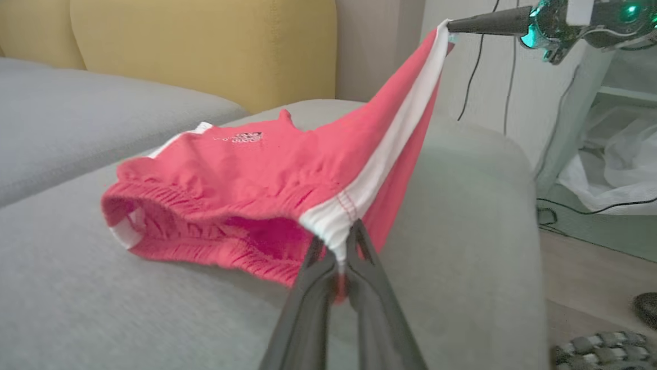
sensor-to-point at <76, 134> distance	0.485 m
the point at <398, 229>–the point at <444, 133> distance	0.285 m
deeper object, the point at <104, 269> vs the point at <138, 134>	the point at <138, 134>
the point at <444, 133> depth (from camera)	0.457 m
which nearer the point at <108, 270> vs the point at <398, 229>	the point at <108, 270>
